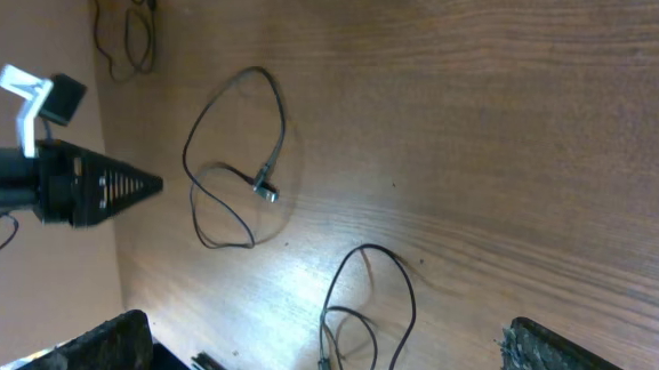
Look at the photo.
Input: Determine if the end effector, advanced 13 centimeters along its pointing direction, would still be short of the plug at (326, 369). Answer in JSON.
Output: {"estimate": true}
